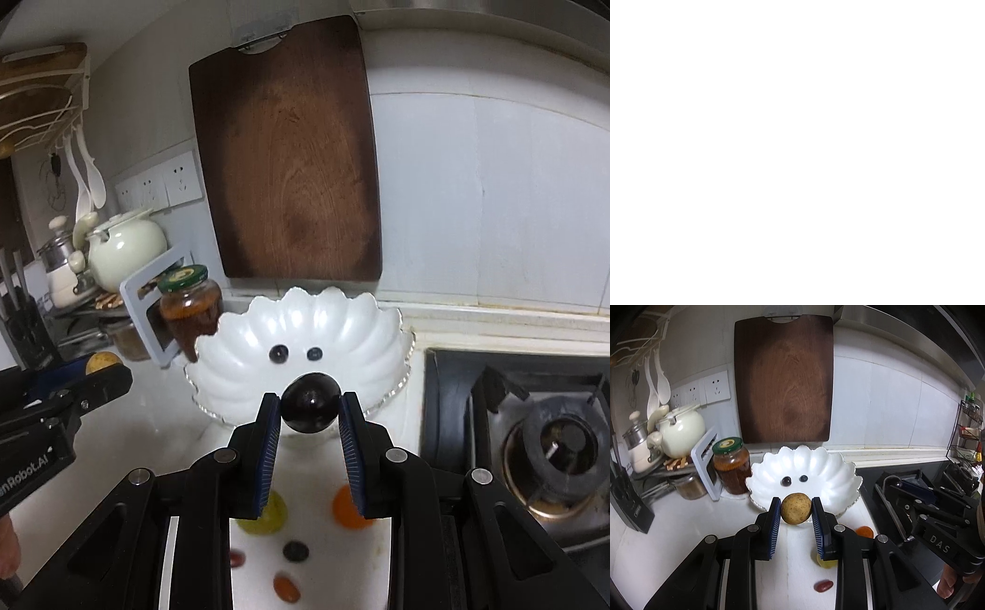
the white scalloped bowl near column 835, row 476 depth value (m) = 0.41
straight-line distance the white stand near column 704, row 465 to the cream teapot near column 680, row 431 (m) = 0.11
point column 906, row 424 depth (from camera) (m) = 0.44
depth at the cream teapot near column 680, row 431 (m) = 0.27
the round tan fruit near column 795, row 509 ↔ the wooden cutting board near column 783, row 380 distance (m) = 0.34
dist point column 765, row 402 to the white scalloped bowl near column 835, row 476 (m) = 0.29
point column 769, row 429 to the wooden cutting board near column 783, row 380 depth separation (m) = 0.08
